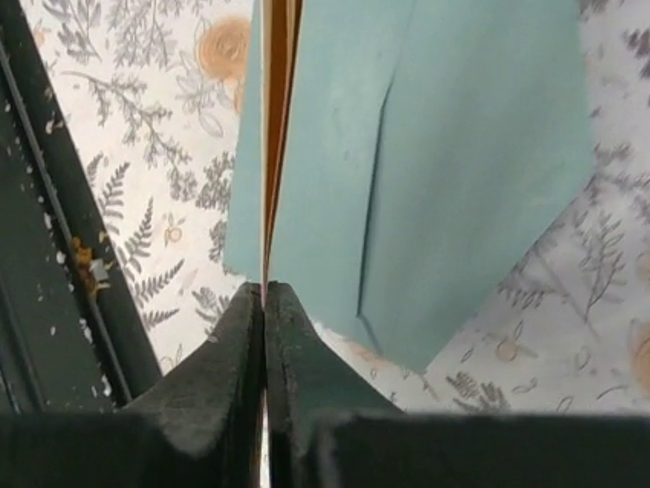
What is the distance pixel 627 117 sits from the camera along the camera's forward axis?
1.106 ft

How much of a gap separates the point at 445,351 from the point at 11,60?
0.337 meters

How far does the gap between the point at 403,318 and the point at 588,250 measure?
0.098m

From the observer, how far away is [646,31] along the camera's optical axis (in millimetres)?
343

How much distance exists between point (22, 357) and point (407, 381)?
0.224 meters

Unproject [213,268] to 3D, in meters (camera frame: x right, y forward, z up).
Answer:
(-0.063, 0.367, -0.013)

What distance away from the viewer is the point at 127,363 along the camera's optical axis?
371 mm

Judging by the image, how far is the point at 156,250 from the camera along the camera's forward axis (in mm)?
376

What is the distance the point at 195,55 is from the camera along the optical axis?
1.293 feet

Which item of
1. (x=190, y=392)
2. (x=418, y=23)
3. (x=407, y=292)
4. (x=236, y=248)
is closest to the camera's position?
(x=190, y=392)

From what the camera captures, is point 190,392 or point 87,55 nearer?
point 190,392

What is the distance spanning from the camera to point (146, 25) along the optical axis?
40.6 centimetres

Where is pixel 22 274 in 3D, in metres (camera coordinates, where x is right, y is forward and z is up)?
(-0.185, 0.390, -0.019)

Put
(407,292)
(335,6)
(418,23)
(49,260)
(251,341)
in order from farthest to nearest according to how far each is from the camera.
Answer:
(49,260) > (407,292) > (335,6) > (418,23) > (251,341)

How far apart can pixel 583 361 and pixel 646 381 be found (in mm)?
27

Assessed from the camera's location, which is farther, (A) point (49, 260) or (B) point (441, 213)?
(A) point (49, 260)

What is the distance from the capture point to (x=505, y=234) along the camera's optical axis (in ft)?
0.935

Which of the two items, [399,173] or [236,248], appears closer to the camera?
[399,173]

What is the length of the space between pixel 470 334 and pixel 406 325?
0.040 metres

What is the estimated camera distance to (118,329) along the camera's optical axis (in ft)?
1.233

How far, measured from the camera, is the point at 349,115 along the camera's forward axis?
0.287 metres

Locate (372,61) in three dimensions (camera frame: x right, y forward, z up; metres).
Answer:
(0.019, 0.274, 0.075)
